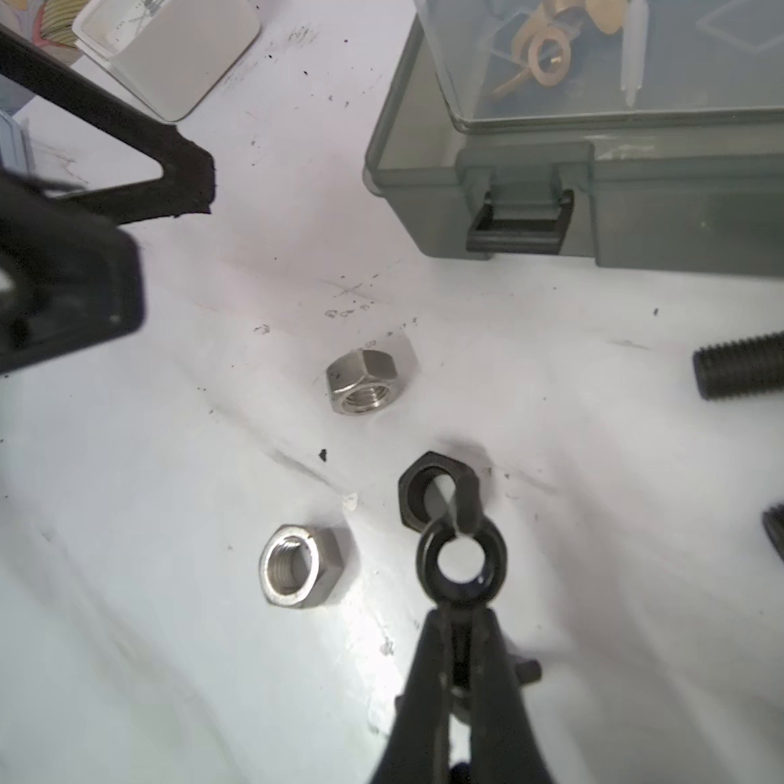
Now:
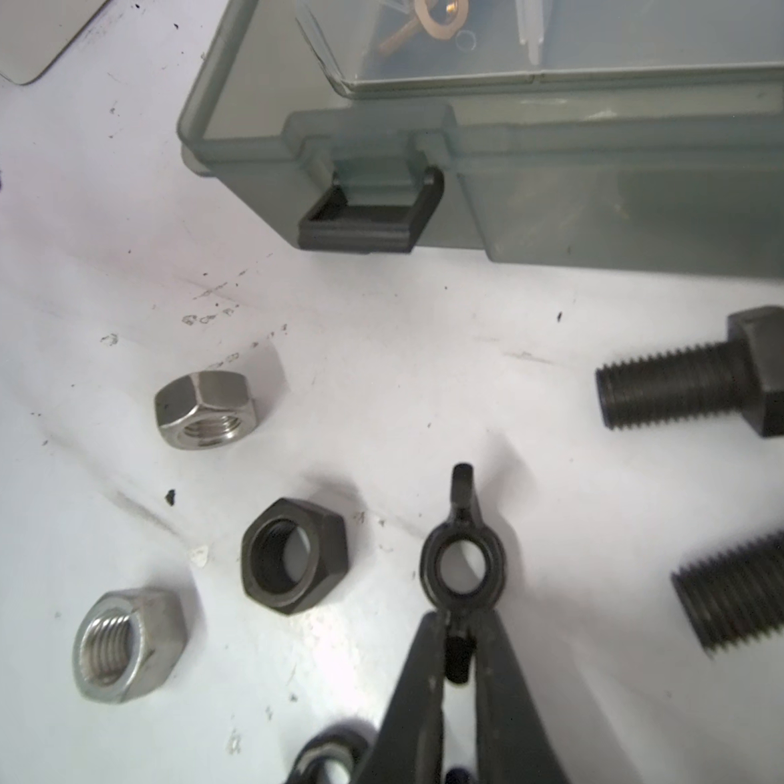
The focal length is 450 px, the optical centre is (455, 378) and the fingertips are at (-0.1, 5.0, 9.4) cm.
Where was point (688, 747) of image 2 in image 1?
[779, 655]
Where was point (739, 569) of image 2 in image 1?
out of view
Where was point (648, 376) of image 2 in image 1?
[742, 356]
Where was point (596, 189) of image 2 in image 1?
[697, 208]
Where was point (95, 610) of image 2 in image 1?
[275, 537]
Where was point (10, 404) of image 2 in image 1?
[178, 381]
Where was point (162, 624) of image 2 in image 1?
[327, 551]
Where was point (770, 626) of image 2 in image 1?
out of view
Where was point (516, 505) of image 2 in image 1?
[624, 461]
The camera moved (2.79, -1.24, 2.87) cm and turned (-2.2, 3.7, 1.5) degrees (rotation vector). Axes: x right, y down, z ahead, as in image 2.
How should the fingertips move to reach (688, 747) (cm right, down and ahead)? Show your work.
Match in image 1: (779, 655)
Lens distortion: small
With the camera's turn undone = (779, 655) rotated by (2.2, -3.7, -1.5) degrees = (737, 613)
Disparity in y = 613 - 747 = -134 px
Pixels from centre = 613 - 378 = 235 px
Depth = (focal length · move down - pixels from centre · move ahead) / disparity = (450 · (-1.24) - 235 · 2.87) / (-134) = (-558 - 674.45) / (-134) = -1232.45 / (-134) = 9.2 cm
Right of the camera ≈ 4.8 cm
Down from the camera ≈ 7.1 cm
From the fingertips = (right, down, depth) - fingertips = (4.8, 7.1, 9.2) - (-0.1, 5.0, 9.4) = (4.9, 2.1, -0.2) cm
Would closing now pinch that exact spot? maybe
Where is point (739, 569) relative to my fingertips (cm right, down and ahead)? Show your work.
Match in image 1: out of view, so can't triangulate
Depth by eye ≈ 8.7 cm
Right of the camera ≈ 5.5 cm
Down from the camera ≈ 3.5 cm
From the fingertips = (right, down, depth) - fingertips = (5.5, 3.5, 8.7) - (-0.1, 5.0, 9.4) = (5.6, -1.5, -0.7) cm
Would closing now pinch that exact spot? no
